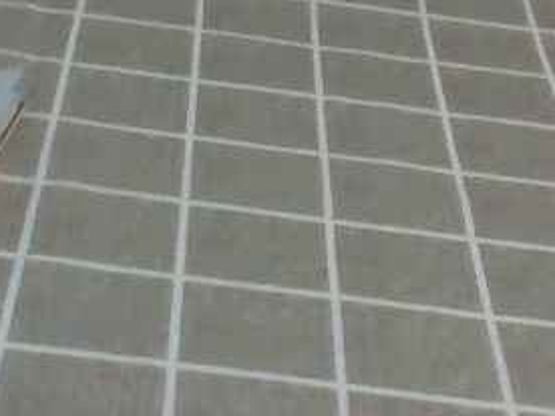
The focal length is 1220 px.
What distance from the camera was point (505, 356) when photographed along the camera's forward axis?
0.37 metres

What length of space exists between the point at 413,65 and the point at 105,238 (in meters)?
0.18

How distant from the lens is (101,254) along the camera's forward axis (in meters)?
0.37

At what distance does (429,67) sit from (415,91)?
2.1 cm

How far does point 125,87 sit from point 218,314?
125 mm

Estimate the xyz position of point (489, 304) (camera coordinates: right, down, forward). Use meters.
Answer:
(0.066, 0.030, 0.385)

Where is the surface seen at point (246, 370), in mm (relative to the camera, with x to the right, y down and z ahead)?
(-9, 46, 341)

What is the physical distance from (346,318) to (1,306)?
0.10 m

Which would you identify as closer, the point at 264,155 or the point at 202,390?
the point at 202,390

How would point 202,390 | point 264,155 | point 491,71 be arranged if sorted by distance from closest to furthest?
1. point 202,390
2. point 264,155
3. point 491,71

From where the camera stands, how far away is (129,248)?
0.38m

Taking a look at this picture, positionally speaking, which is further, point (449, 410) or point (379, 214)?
point (379, 214)

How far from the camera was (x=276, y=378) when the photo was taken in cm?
34.1

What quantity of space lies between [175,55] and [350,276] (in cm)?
13.6

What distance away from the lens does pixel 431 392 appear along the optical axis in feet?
1.14

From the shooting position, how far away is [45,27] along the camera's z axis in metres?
0.47

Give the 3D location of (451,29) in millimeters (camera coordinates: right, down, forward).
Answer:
(73, -75, 531)

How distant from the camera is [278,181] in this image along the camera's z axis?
418mm

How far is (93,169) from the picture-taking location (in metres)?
0.41

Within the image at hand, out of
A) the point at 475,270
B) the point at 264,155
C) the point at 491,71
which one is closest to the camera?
the point at 475,270

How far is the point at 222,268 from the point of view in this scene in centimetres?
37.5

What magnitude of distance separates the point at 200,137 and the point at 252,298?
0.09 meters
